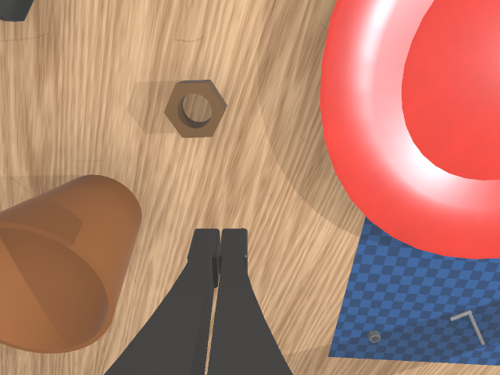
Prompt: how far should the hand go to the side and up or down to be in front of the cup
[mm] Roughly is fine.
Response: Left 121 mm, down 76 mm

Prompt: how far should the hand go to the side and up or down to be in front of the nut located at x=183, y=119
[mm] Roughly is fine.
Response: Left 30 mm, up 20 mm

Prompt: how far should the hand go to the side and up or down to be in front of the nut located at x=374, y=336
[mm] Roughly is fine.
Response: Right 124 mm, down 178 mm

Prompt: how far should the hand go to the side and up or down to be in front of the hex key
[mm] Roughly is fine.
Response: Right 211 mm, down 163 mm

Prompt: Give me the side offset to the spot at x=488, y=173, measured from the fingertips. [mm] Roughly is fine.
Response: Right 177 mm

